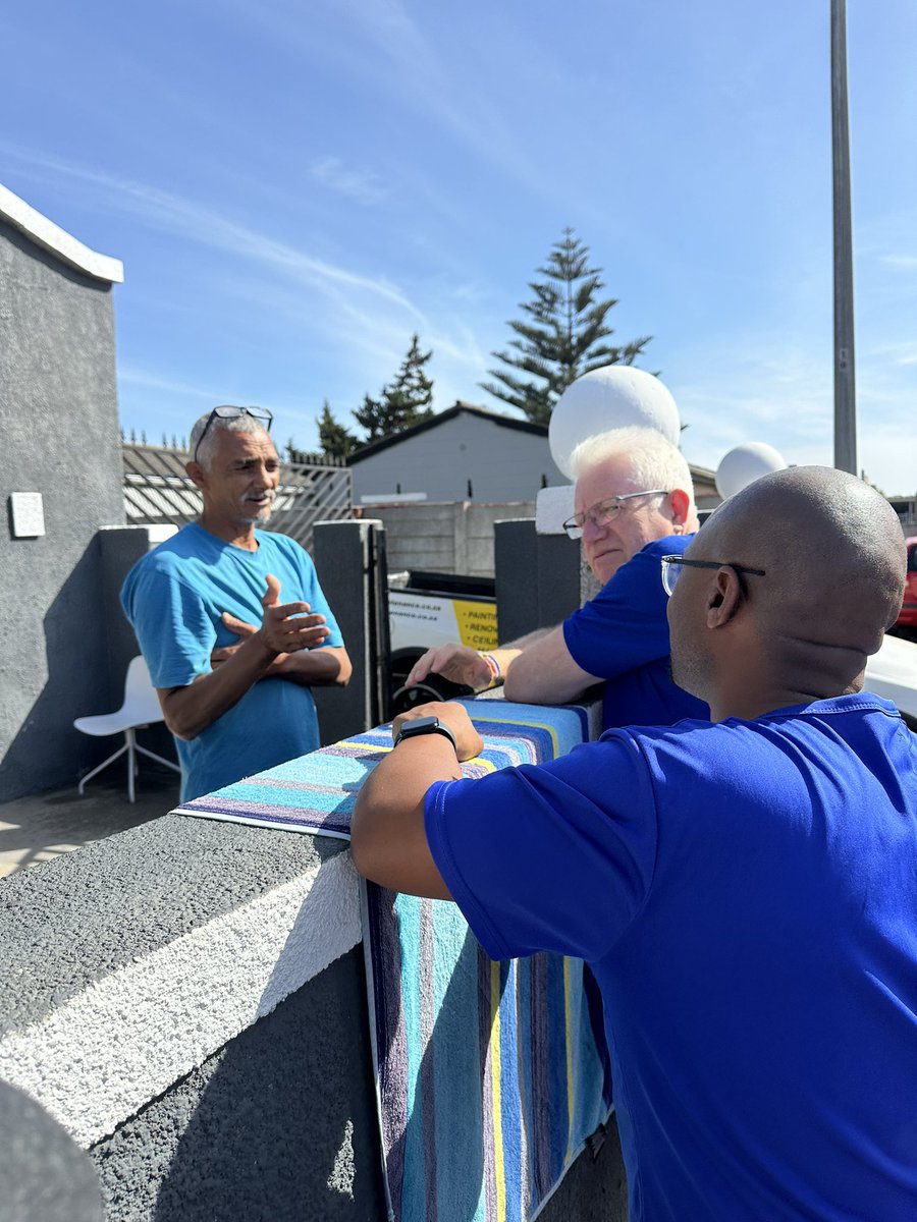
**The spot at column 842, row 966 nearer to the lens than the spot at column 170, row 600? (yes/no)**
Yes.

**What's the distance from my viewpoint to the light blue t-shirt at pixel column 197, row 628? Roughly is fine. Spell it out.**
Two hundred fifty-three centimetres.

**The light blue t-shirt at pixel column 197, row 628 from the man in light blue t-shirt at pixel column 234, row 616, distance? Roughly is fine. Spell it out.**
Thirteen centimetres.

